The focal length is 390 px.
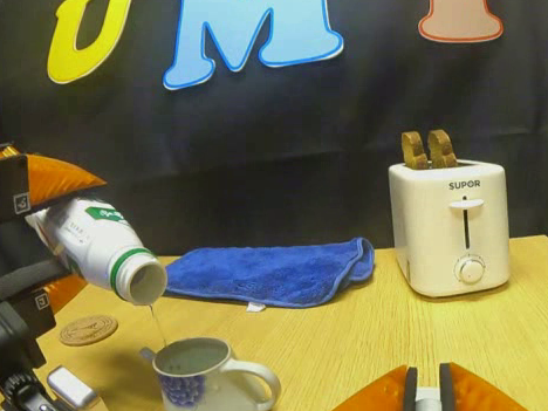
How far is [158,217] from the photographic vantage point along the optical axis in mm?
797

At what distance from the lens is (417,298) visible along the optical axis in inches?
16.54

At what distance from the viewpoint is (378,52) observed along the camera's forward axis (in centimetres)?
60.1

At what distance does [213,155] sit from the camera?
0.724 m

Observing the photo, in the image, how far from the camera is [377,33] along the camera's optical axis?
0.594 meters

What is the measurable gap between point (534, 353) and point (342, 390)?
16.6 cm

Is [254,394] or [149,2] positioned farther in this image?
[149,2]

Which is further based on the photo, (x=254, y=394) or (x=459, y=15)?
(x=459, y=15)

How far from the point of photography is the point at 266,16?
2.105 feet

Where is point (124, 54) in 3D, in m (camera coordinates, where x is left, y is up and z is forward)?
(0.372, 0.366, 0.743)

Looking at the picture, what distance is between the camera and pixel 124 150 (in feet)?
2.572

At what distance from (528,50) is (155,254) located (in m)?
0.914

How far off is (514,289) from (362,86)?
0.461 metres

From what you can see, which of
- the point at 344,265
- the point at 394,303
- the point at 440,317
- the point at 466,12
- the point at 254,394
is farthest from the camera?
the point at 466,12

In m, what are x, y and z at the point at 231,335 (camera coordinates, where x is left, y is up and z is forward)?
(0.059, -0.164, 0.409)

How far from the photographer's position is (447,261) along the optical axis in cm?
38.6

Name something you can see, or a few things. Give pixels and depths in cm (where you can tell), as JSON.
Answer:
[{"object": "toaster", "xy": [450, 228], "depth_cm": 38.0}, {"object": "teapot", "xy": [210, 386], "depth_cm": 21.7}, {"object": "cloth", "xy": [268, 272], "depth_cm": 51.7}, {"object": "coaster", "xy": [88, 329]}, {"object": "lid", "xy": [427, 410]}, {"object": "bottle", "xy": [104, 246]}]

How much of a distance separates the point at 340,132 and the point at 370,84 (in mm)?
112
